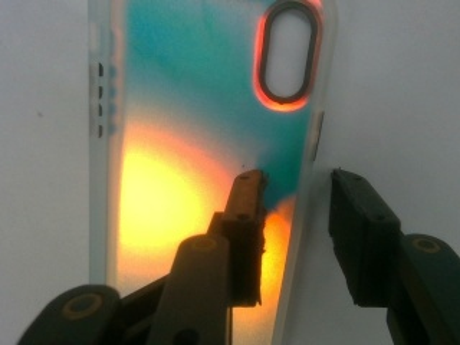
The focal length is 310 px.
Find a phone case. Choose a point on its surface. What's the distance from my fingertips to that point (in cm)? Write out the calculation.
Where the fingertips would meet: pixel (294, 190), depth ~ 11.2 cm
Phone case: pixel (194, 124), depth ~ 10.8 cm
Forward = object depth - fingertip depth = 10.8 - 11.2 = -0.4 cm
Right of the fingertips ~ -3.5 cm
Down from the fingertips ~ -2.3 cm
Total distance = sqrt(forward**2 + right**2 + down**2) = sqrt((-0.4)**2 + (-3.5)**2 + (-2.3)**2) = 4.2 cm
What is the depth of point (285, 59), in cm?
10.0
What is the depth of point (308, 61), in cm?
9.9
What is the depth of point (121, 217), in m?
0.119
